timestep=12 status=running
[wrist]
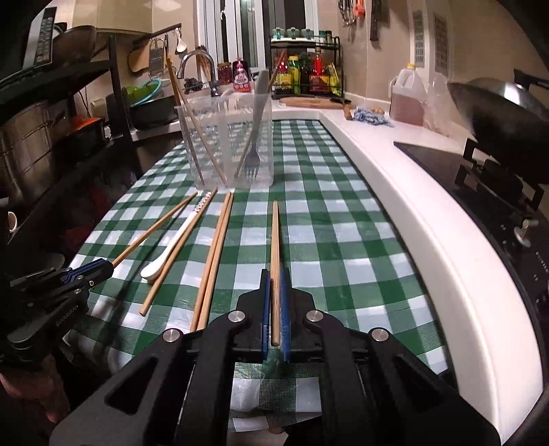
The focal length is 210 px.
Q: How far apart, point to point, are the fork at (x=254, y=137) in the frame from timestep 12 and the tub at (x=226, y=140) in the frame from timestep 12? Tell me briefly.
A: roughly 4.3 centimetres
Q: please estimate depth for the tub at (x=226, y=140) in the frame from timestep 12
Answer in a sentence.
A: It's roughly 30.0 centimetres from the lens.
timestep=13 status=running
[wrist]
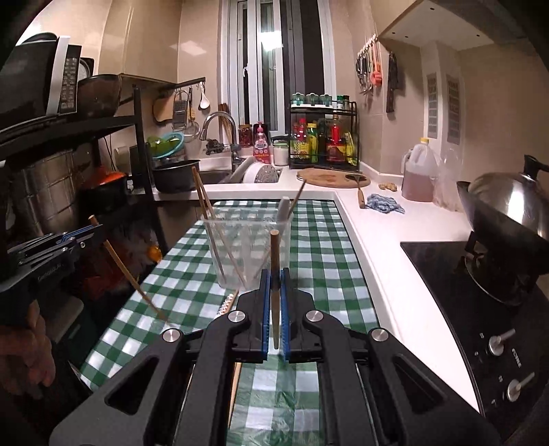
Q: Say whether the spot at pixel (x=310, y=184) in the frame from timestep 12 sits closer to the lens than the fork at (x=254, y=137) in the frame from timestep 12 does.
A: No.
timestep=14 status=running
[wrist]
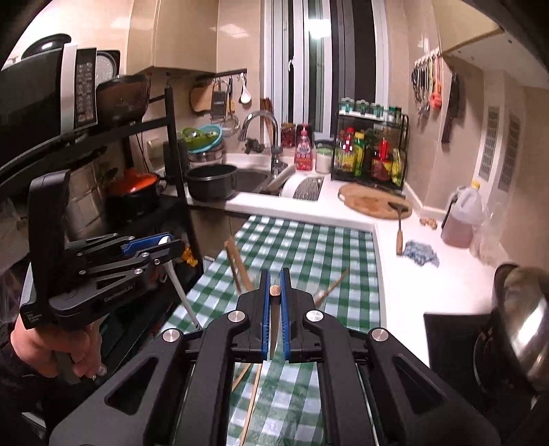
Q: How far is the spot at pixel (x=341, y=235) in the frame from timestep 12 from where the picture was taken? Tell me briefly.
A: Looks like 24.7 centimetres.
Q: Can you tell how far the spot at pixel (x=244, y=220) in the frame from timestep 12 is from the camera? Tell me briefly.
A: Looks like 27.8 centimetres.
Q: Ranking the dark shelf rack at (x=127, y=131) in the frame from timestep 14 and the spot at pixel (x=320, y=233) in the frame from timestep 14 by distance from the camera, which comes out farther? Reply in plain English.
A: Probably the spot at pixel (x=320, y=233) in the frame from timestep 14.
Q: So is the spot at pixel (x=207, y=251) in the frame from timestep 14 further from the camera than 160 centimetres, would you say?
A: No.
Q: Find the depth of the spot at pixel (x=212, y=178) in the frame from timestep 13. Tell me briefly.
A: 111.0 centimetres or so.
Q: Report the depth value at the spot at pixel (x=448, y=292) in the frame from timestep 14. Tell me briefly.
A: Somewhere near 40.0 centimetres.
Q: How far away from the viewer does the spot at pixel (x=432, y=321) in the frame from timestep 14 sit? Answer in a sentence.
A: The spot at pixel (x=432, y=321) in the frame from timestep 14 sits about 33.4 centimetres away.
